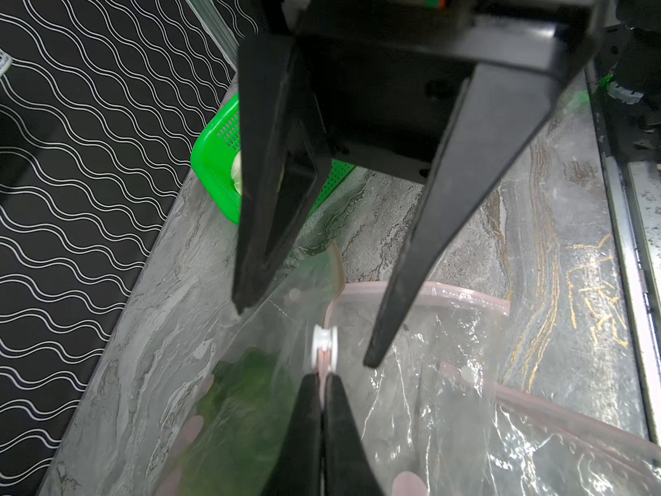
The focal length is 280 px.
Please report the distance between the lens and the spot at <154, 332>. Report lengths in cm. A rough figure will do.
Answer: approx. 47 cm
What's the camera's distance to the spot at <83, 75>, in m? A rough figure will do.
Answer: approx. 0.48 m
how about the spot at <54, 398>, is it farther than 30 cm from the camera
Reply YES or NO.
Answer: YES
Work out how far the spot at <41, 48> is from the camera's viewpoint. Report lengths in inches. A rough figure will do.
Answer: approx. 17 in
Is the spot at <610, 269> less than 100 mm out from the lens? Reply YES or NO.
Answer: NO
